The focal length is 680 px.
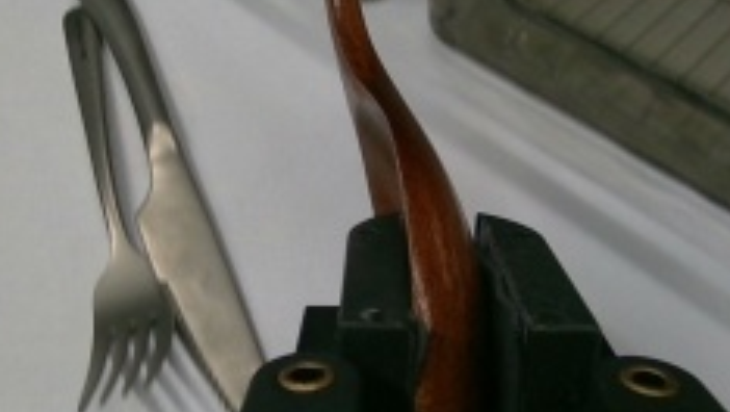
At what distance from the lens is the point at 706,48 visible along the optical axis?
8.59 inches

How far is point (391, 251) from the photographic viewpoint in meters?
0.09

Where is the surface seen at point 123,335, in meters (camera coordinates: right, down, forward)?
(-0.067, 0.036, 0.186)

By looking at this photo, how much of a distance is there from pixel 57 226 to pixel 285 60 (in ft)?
0.31

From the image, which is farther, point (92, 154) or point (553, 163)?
point (92, 154)

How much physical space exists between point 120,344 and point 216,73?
0.351 ft

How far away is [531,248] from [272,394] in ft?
0.14

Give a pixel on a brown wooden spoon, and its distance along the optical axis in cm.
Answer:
(388, 107), 10.9 cm

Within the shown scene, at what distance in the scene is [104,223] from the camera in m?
0.21

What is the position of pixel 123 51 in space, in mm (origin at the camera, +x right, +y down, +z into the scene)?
(-90, -57, 254)

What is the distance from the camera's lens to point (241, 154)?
0.730 ft

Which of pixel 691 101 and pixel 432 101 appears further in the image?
pixel 432 101

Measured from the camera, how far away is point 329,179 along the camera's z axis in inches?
8.29

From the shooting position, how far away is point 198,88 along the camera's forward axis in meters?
0.24

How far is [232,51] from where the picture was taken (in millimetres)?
253

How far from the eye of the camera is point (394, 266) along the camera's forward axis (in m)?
0.09

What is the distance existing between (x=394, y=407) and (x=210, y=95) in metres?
0.19

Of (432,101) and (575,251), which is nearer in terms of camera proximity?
(575,251)
